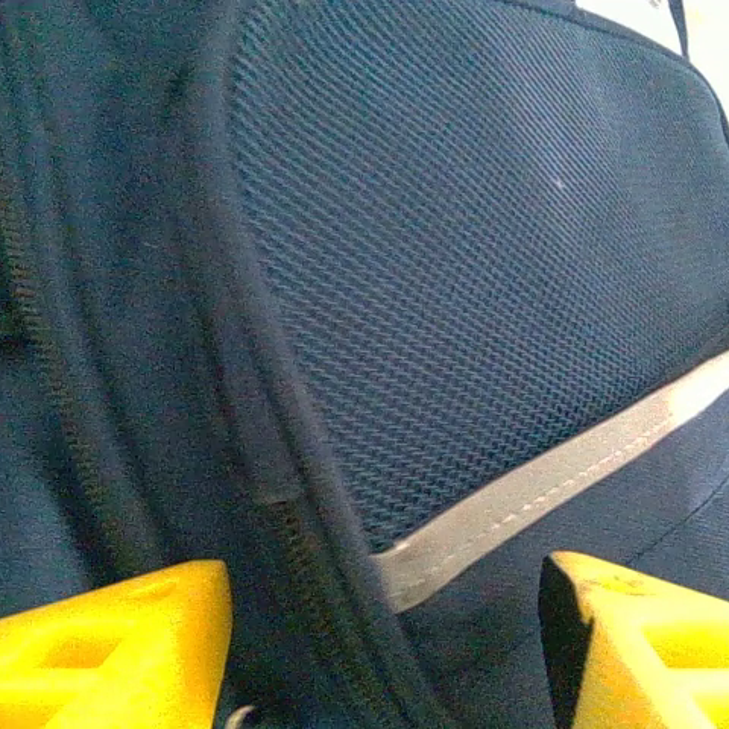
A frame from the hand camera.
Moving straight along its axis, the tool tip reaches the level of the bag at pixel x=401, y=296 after 3.0 centimetres.
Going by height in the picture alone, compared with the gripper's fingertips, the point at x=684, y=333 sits higher.
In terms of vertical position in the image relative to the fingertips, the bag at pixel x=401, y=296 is further up.
